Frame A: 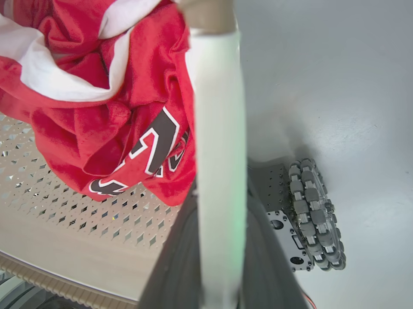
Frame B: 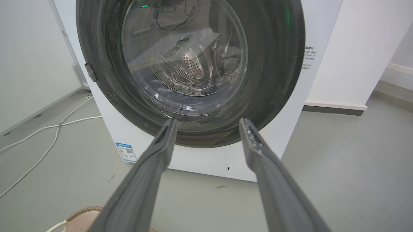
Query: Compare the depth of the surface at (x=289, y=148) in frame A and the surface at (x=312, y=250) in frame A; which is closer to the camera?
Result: The surface at (x=312, y=250) in frame A
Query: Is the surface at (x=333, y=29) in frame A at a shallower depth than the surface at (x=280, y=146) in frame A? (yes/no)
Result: Yes
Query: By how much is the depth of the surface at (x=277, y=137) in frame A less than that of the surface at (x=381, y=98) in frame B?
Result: 69.9 cm
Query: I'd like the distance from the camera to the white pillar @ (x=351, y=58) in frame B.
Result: About 73.2 cm
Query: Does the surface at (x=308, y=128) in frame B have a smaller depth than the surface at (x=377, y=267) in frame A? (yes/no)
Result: No
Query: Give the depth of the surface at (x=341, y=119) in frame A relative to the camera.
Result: About 38.0 cm
